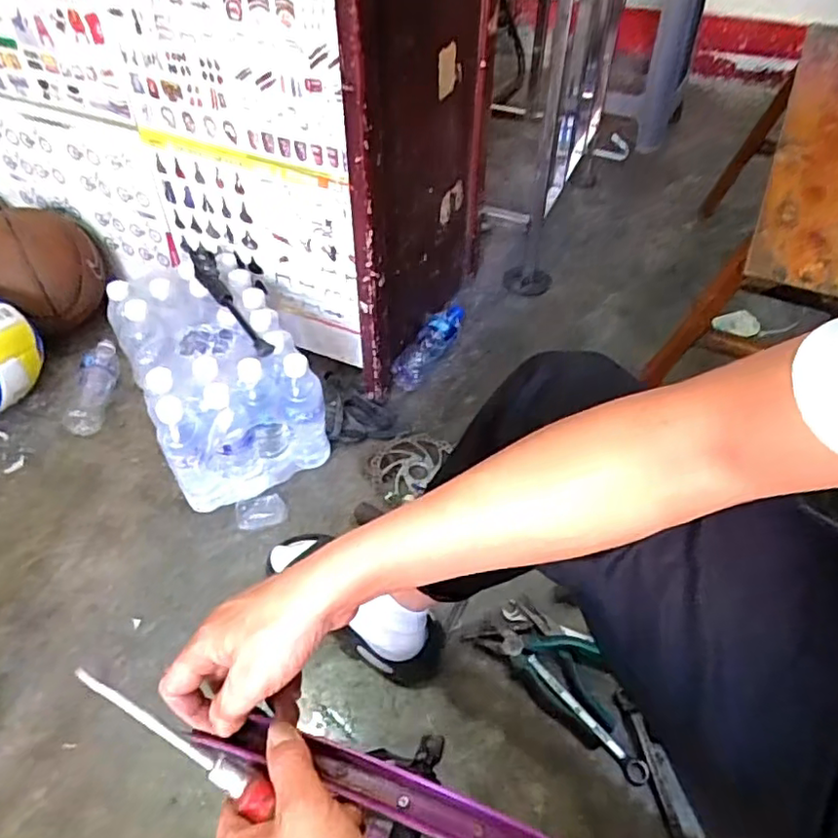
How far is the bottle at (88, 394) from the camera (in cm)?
113.0
